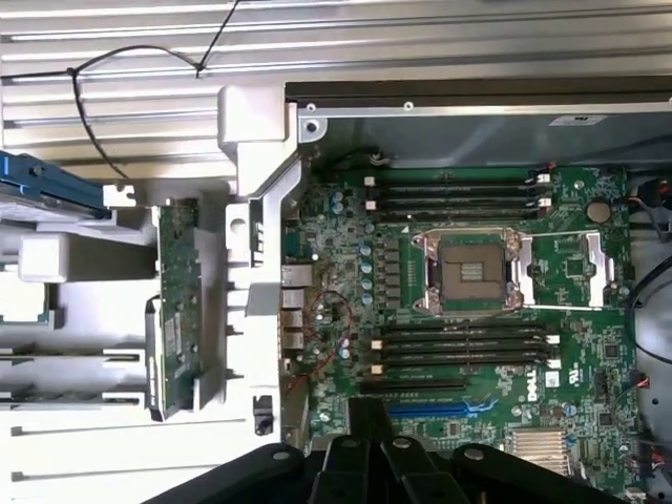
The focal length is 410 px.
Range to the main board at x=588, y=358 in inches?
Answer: 14.0 inches.
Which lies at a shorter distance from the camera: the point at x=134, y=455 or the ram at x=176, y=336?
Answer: The ram at x=176, y=336.
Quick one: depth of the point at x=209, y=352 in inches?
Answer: 14.3 inches.
